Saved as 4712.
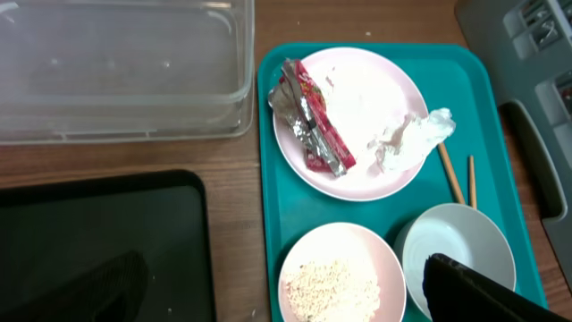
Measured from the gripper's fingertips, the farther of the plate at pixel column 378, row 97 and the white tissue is the plate.
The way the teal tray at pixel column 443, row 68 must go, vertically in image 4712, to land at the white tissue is down.
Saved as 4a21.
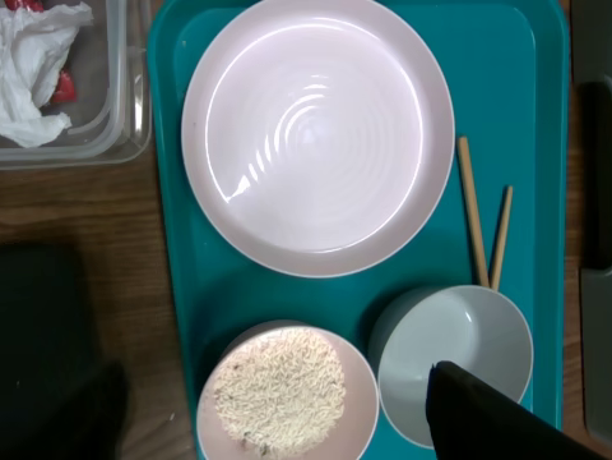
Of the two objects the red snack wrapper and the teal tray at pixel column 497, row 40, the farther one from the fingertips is the teal tray.
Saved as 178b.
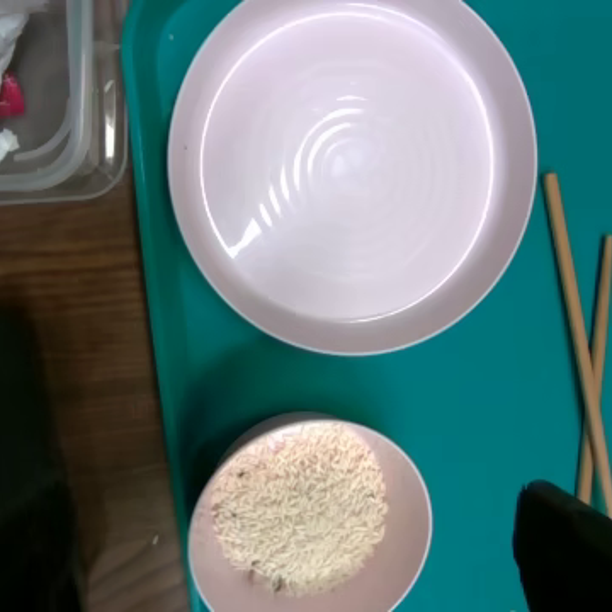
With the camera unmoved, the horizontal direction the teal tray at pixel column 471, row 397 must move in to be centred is left.
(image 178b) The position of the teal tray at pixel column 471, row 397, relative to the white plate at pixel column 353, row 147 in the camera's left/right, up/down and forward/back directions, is 2.9 inches right, 5.3 inches down and 1.6 inches forward.
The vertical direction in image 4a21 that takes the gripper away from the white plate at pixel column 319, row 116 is down.
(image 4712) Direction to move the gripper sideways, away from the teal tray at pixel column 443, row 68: left.
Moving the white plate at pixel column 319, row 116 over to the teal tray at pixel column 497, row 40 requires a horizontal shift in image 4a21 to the right.
